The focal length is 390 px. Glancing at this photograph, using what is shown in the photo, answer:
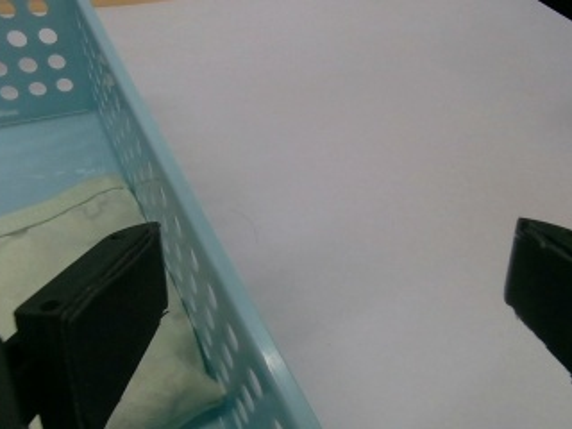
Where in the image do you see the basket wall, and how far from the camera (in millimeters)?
(186, 269), 147 millimeters

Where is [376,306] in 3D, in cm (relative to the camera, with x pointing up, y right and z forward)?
(-5.0, 4.9, 20.9)

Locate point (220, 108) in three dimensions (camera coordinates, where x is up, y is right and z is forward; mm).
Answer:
(79, -48, 291)

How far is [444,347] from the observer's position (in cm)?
19.9

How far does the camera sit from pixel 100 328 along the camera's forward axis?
6.7 centimetres

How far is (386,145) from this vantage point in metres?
0.293

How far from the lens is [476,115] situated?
0.337 m

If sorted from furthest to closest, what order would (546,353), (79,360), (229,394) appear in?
(546,353), (229,394), (79,360)

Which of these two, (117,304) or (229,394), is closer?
(117,304)

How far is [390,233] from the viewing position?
24.1 cm

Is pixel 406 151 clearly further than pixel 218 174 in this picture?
Yes

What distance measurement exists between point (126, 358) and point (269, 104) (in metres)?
0.254

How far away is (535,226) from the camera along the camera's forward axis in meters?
0.082

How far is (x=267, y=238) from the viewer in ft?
0.740

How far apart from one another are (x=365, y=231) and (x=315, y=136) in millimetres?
88

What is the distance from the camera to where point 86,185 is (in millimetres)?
203

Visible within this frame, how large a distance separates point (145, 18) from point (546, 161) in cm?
36.7

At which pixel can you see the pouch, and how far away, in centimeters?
(31,260), 17.8 centimeters

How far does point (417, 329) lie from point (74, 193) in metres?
0.192
